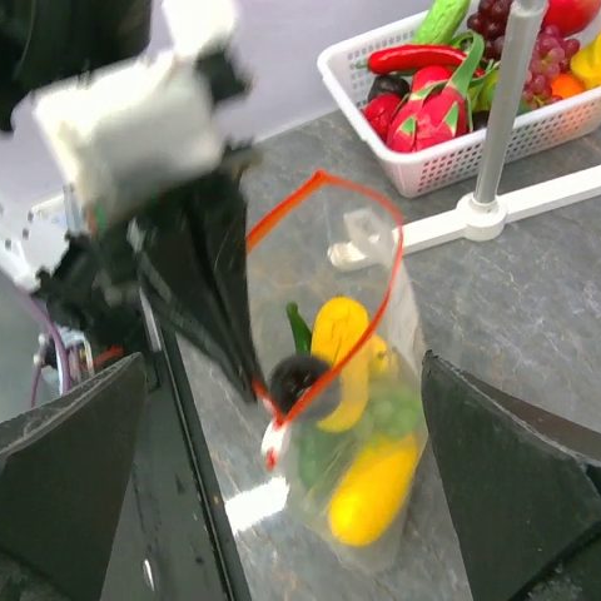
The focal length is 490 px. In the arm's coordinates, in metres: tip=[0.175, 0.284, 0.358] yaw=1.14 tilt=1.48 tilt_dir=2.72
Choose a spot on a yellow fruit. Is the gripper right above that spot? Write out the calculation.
Yellow fruit: pixel (368, 500)
Going straight down, the gripper lands at: (345, 532)
Offset right in the image ≈ 0.020 m
Offset up in the image ≈ 0.019 m
Image right, in the arm's axes = (cos(yaw), sin(yaw)) = (cos(1.14), sin(1.14)) = (0.418, 0.909)
Image up, in the arm's axes = (-sin(yaw), cos(yaw)) = (-0.909, 0.418)
Move = offset right * image right + offset up * image up = 0.020 * (0.418, 0.909) + 0.019 * (-0.909, 0.418) = (-0.009, 0.026) m
Target = tip + move = (0.175, 0.284) + (-0.009, 0.026) = (0.166, 0.310) m
Length of the move = sqrt((-0.009)^2 + 0.026^2) = 0.028 m
Lined up (within 0.02 m)? 0.028 >= 0.02, so no
